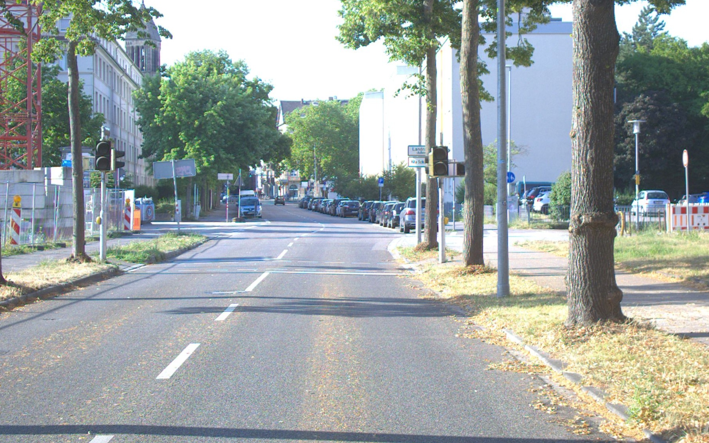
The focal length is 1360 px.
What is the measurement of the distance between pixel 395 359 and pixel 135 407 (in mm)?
3968

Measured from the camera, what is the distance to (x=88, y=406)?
33.9 feet

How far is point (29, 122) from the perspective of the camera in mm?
68770

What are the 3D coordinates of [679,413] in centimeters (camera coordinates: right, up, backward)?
(225, -132, -940)

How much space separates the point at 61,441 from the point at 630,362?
578cm

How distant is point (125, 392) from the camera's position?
11.1 meters

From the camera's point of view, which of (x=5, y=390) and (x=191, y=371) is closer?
(x=5, y=390)

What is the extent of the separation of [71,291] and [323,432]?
51.3ft

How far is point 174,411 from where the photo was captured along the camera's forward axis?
10.0m

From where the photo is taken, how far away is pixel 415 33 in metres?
40.0

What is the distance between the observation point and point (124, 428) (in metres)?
9.20

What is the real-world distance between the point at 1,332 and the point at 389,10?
21452 millimetres

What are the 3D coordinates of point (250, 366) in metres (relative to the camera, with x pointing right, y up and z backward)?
(-0.98, -1.36, -12.78)

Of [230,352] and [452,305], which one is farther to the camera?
[452,305]

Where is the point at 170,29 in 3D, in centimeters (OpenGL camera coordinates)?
(-375, 390, -2761)

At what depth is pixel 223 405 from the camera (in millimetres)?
10288

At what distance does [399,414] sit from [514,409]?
95cm

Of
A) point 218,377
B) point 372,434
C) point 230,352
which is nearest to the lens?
point 372,434

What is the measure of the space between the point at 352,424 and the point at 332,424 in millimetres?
138

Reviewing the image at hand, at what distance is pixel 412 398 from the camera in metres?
10.9

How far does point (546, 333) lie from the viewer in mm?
14919

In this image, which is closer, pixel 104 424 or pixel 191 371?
pixel 104 424

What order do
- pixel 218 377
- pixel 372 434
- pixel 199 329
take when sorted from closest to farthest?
pixel 372 434 < pixel 218 377 < pixel 199 329
